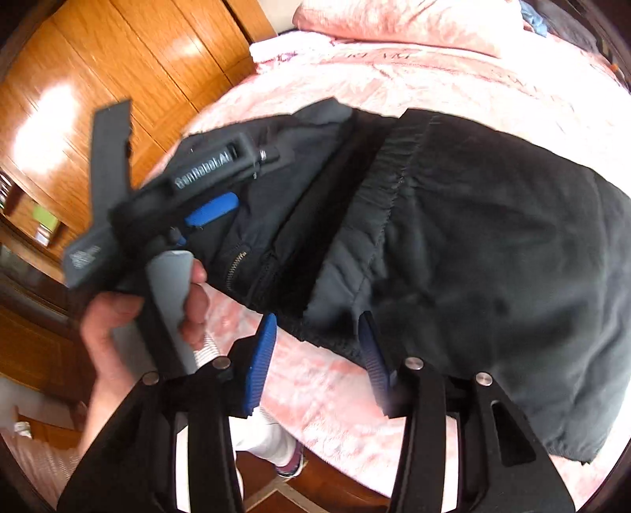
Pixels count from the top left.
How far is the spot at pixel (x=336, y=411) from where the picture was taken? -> 5.5 inches
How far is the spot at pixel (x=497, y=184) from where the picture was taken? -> 4.7 inches
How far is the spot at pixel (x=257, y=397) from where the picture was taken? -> 2.9 inches
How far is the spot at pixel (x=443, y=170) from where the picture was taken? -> 5.4 inches
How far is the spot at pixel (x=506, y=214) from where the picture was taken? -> 4.5 inches
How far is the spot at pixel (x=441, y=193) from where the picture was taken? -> 5.3 inches
